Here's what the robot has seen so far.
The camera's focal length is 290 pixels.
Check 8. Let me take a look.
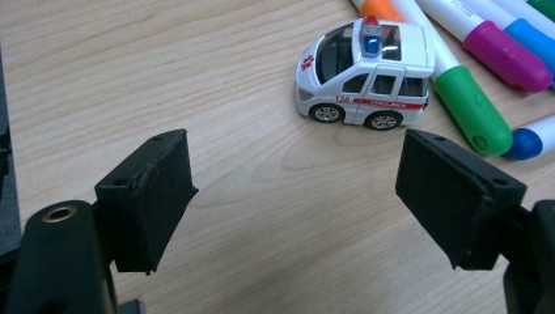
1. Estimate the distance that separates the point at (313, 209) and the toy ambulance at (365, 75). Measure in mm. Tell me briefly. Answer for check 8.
Looks like 64 mm.
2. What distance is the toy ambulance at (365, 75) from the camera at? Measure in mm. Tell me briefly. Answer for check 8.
Somewhere near 121 mm.
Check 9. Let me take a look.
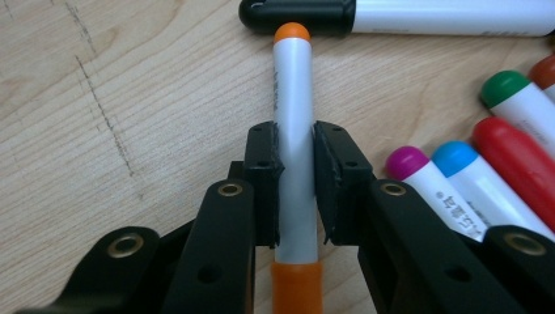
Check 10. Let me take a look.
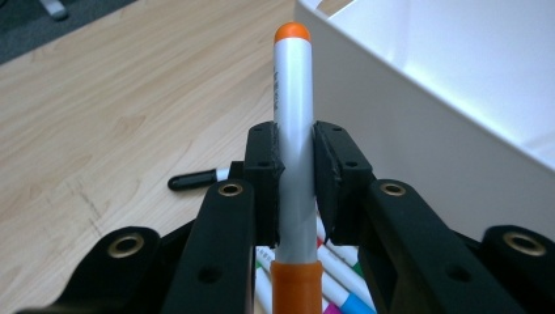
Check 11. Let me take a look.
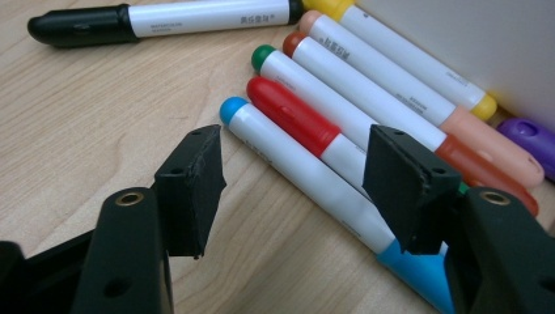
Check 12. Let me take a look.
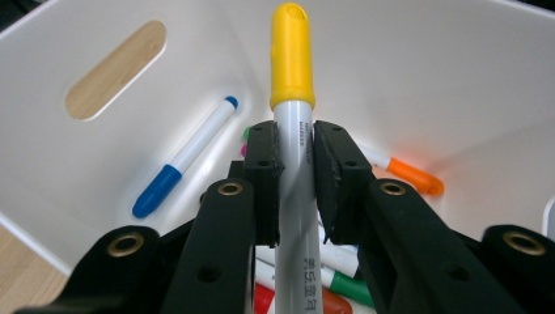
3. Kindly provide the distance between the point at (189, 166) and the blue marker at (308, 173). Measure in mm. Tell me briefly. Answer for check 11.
approx 56 mm
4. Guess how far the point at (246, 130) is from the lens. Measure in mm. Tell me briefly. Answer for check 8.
147 mm.
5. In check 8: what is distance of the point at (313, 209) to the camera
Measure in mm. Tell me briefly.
It's 130 mm away.
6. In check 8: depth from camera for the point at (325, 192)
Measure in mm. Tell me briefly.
Depth: 134 mm.
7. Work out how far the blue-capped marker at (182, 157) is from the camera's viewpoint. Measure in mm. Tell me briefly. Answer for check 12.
Its depth is about 239 mm.
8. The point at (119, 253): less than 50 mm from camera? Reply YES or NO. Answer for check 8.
NO
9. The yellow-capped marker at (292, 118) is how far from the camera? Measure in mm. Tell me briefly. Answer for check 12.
The depth is 111 mm.
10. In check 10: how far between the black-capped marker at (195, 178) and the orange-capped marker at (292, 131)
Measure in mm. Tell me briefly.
Around 186 mm.
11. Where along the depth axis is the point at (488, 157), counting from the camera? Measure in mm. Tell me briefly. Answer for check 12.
Estimated at 183 mm.
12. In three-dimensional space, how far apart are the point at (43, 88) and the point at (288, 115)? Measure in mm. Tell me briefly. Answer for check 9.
Somewhere around 113 mm.
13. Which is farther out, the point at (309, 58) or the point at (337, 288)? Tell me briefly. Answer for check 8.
The point at (309, 58) lies farther out.
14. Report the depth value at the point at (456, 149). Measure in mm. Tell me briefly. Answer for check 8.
It's about 84 mm away.
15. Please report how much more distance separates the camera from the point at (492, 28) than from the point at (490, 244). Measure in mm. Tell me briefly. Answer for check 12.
The point at (492, 28) is 76 mm farther back.
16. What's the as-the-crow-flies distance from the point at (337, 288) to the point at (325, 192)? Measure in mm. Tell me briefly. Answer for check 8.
Just about 41 mm.
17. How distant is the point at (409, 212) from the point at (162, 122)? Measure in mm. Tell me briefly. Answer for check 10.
I get 296 mm.
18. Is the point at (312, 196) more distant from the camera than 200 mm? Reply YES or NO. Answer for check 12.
NO
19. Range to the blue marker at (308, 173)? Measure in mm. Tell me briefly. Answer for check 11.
Roughly 115 mm from the viewpoint.
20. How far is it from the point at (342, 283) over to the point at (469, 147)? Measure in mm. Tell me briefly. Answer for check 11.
Roughly 81 mm.
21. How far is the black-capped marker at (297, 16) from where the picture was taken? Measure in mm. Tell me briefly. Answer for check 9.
That's 111 mm.
